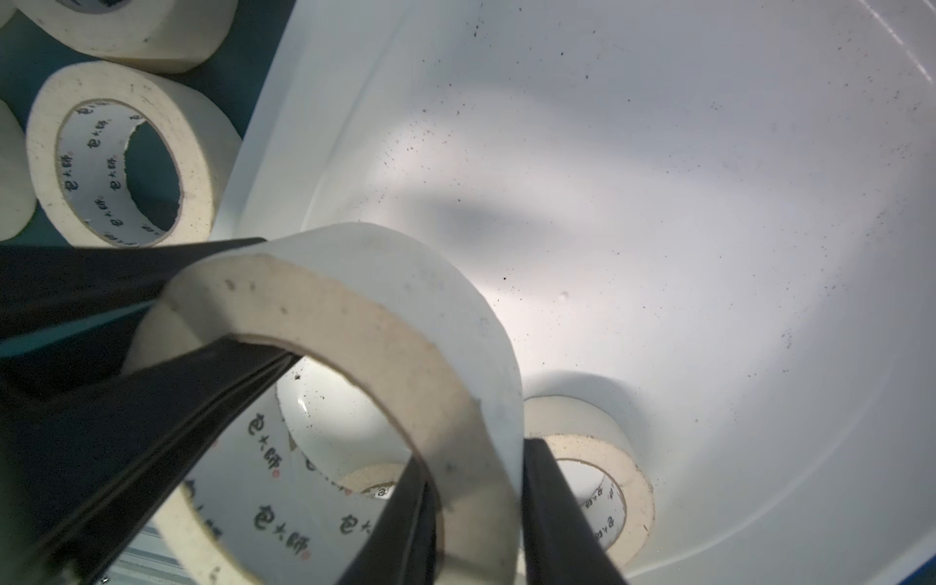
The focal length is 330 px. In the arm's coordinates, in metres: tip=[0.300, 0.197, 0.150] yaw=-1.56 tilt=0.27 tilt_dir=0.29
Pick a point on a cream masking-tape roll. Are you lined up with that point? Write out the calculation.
Cream masking-tape roll: at (95, 98)
Where the gripper would land: (467, 470)
Error right in the picture ~ -0.220 m
Error up in the picture ~ 0.126 m
Picture right, in the arm's axes = (cos(yaw), sin(yaw)) = (cos(-1.56), sin(-1.56)) = (0.011, -1.000)
Picture up, in the arm's axes = (-sin(yaw), cos(yaw)) = (1.000, 0.011)
Move = error right * picture right + error up * picture up = -0.220 * (0.011, -1.000) + 0.126 * (1.000, 0.011) = (0.124, 0.221) m
New position = tip + move = (0.300, 0.197) + (0.124, 0.221) = (0.424, 0.418) m
Distance to move = sqrt(0.124**2 + 0.221**2) = 0.253 m
Lined up (within 0.02 m)? 0.253 >= 0.02, so no
